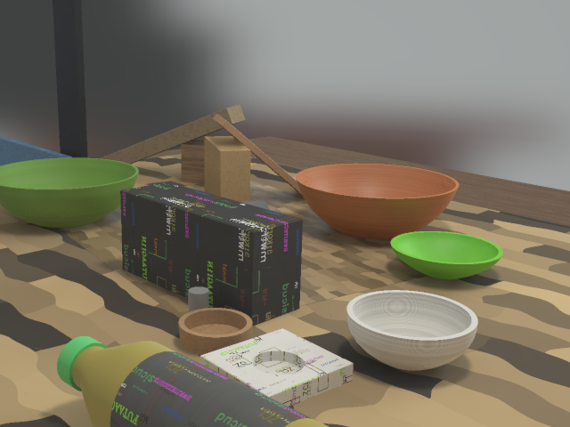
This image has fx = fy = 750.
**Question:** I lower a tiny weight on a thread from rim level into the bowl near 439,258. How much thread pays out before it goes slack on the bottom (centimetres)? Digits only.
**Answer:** 2.0

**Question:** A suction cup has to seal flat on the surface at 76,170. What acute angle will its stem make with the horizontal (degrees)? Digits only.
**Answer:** 25

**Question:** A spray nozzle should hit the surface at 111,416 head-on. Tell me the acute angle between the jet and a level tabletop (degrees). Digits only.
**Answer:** 10

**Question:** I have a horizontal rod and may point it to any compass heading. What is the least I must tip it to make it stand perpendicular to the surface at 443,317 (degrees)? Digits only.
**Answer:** 22

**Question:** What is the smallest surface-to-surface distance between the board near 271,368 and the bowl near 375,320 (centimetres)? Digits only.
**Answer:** 1.6

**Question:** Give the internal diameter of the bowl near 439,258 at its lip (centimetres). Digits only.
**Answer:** 9.2

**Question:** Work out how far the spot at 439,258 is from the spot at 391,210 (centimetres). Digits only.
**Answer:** 6.6

